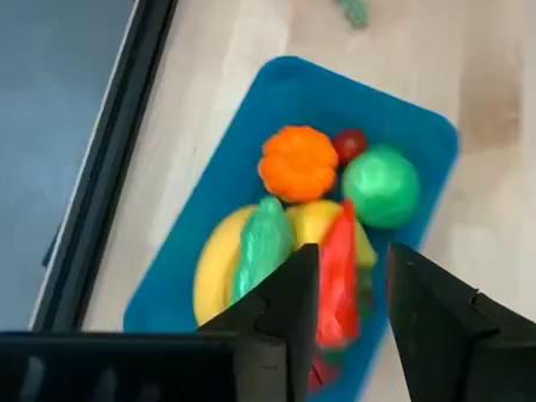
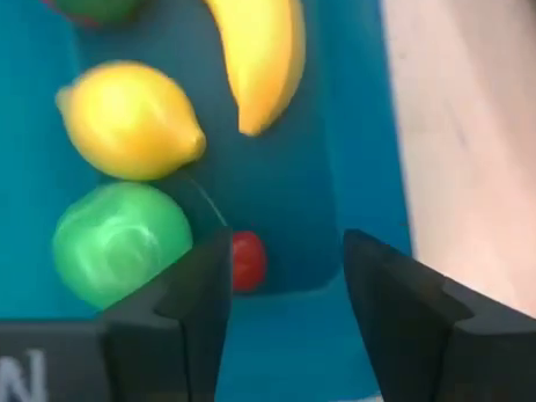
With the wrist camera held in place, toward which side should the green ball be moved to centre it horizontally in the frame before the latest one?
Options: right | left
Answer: left
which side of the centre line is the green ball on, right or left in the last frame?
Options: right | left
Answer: left
